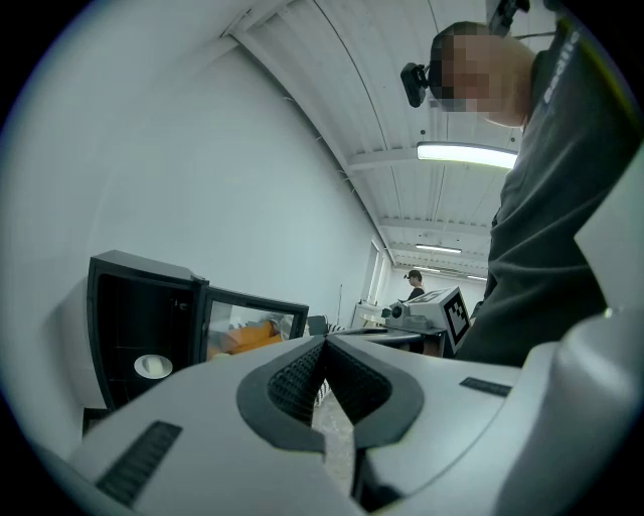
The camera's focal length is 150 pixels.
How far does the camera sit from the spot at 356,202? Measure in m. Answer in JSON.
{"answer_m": 2.36}

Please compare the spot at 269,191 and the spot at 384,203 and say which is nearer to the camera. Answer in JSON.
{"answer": "spot at 269,191"}

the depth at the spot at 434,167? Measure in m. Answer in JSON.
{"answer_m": 1.50}

